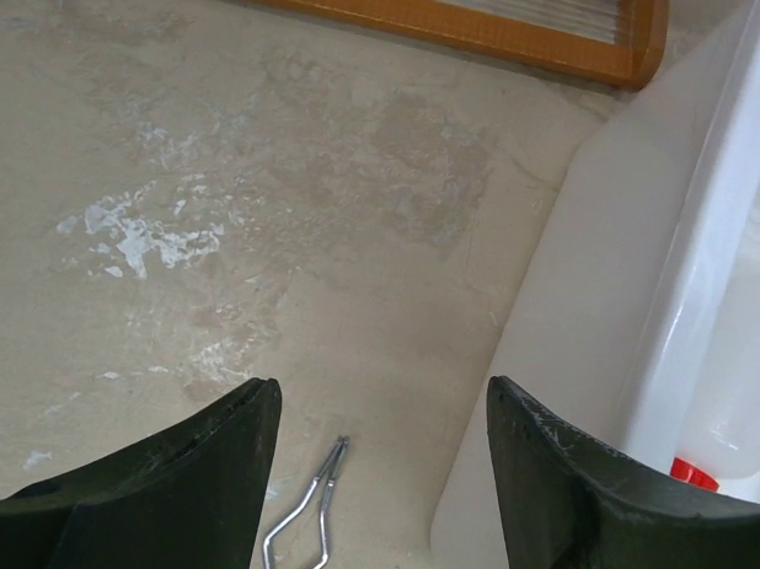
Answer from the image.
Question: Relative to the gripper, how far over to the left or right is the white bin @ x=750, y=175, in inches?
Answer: right: 4.0

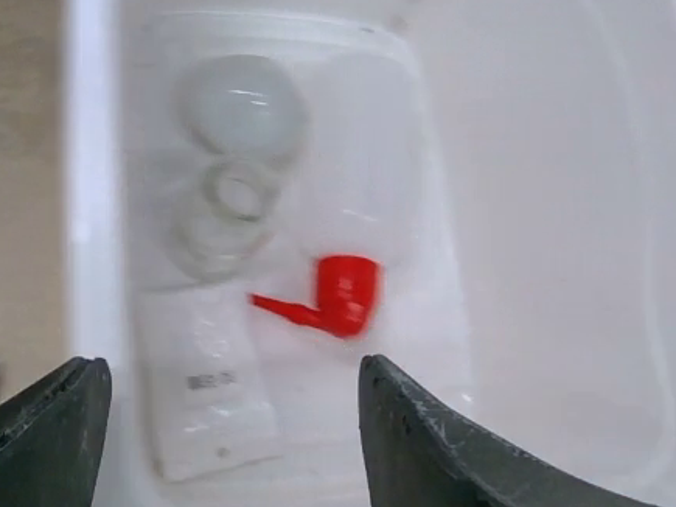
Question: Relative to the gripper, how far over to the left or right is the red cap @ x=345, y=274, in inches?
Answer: right: 1.8

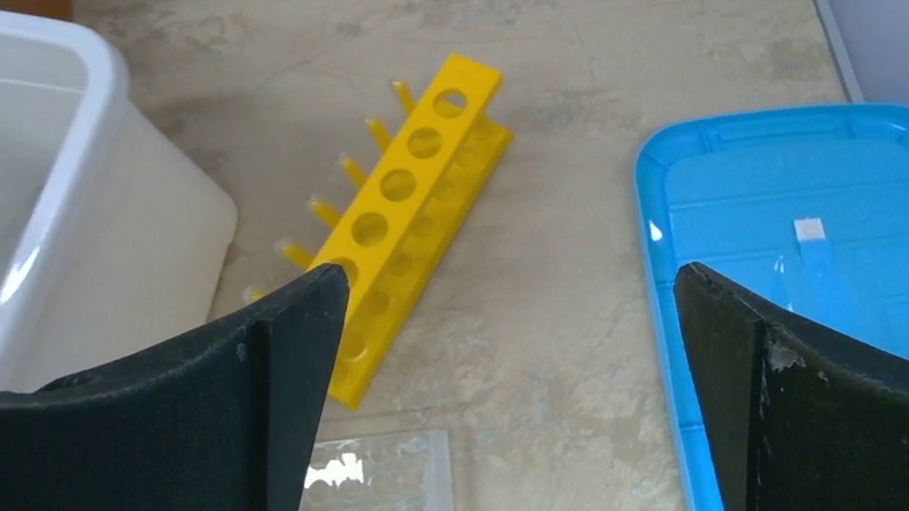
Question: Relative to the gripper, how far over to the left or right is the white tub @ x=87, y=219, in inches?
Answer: left: 8.5

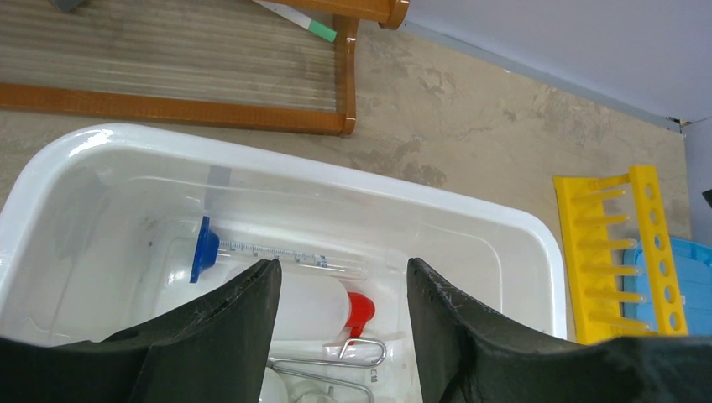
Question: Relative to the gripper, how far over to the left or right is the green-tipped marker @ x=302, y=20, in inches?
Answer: left: 2.2

